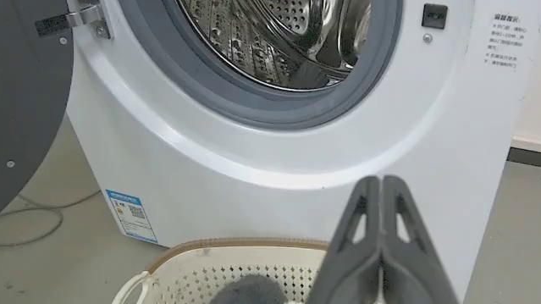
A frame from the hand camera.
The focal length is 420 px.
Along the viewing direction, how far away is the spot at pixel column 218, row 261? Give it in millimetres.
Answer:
It's about 634 mm away.
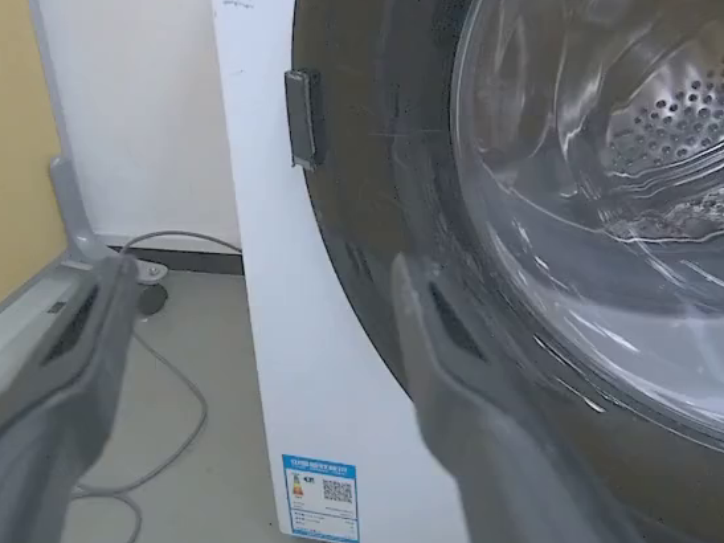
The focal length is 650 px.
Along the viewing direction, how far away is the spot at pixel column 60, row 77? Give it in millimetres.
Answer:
It's about 1028 mm away.
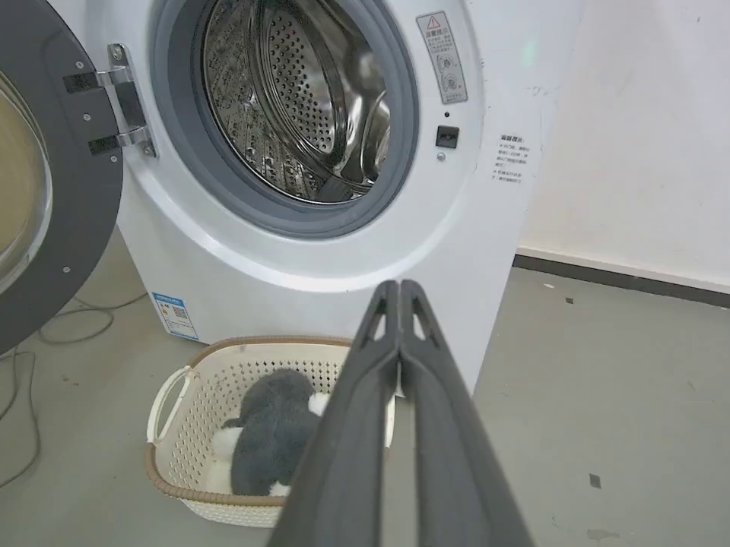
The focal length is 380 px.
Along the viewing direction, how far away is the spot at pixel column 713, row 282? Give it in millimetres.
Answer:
It's about 835 mm away.
